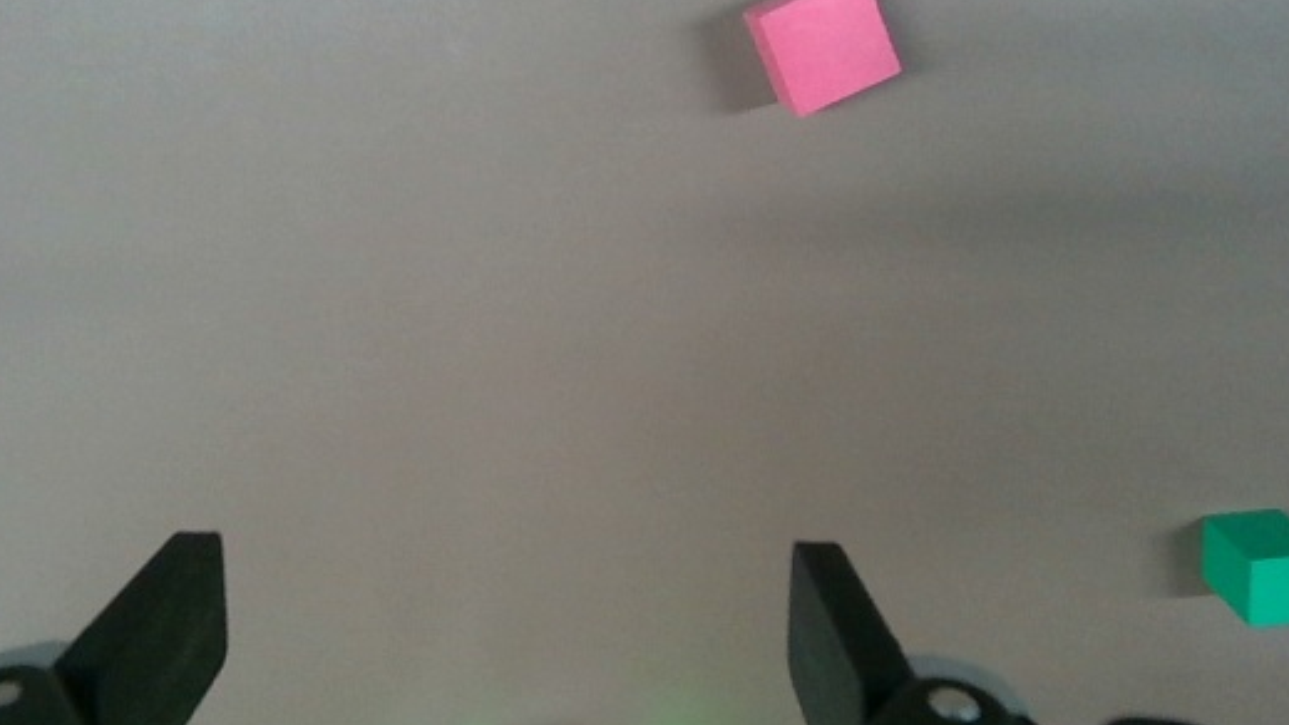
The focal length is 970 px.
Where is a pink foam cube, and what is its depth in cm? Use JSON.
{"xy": [823, 40], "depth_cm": 51.3}
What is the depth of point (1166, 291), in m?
0.601
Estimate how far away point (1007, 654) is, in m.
0.680
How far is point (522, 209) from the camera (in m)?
0.608
